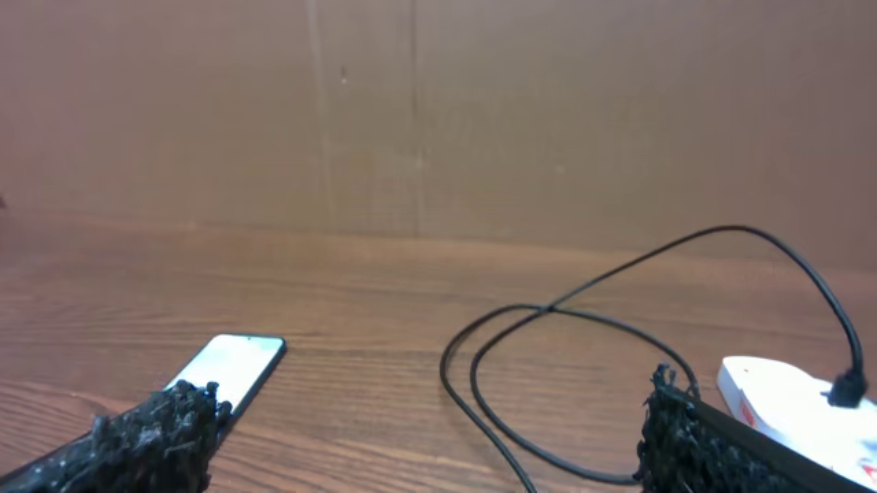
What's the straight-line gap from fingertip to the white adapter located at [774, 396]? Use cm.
29.2 cm
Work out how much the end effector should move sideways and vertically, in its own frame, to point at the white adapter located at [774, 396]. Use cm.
right 21.6 cm; down 13.3 cm
